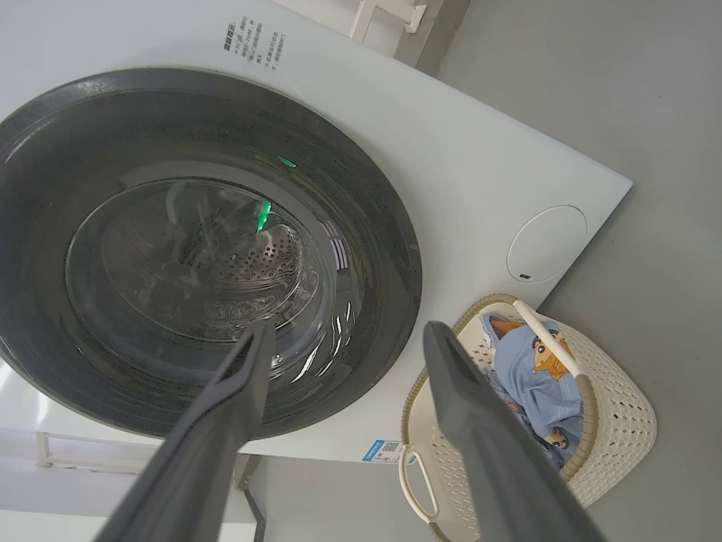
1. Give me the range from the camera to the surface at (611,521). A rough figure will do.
About 416 mm.
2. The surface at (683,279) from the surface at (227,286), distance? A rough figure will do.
About 515 mm, straight-line.
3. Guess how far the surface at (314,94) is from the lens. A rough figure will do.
337 mm.
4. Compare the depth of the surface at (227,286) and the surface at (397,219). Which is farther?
The surface at (227,286) is the more distant one.
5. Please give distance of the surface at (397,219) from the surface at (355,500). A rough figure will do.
804 mm
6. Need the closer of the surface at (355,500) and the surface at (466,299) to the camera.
The surface at (466,299) is in front.
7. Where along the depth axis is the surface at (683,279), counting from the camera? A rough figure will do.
I'd say 416 mm.
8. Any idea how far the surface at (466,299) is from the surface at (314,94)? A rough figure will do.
The distance is about 317 mm.
